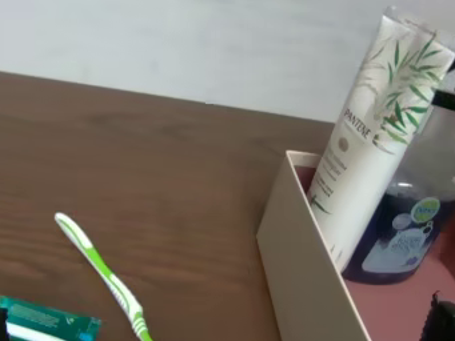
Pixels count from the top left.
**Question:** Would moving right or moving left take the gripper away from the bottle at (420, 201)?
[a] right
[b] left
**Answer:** b

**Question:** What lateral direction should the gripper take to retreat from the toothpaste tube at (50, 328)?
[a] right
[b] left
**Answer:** a

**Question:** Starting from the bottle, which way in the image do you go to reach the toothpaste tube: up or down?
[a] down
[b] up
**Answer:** a

